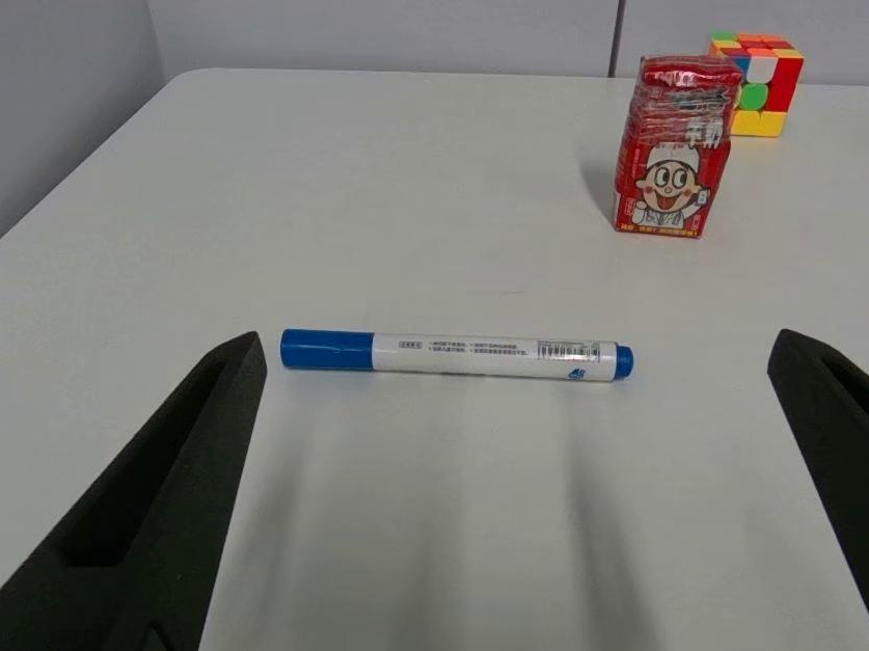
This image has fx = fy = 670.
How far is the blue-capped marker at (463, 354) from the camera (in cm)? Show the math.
Physical size ≈ 14.3 cm
Edge pixels: (280, 347), (632, 362)
Apparent size = sqrt((632 - 280)^2 + (362 - 347)^2) = 352 px
Depth = focal length * physical size / apparent size = 670 * 14.3 / 352 = 27.2 cm
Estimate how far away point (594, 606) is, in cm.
20.2
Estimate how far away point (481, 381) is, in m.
0.278
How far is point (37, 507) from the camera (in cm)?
22.4
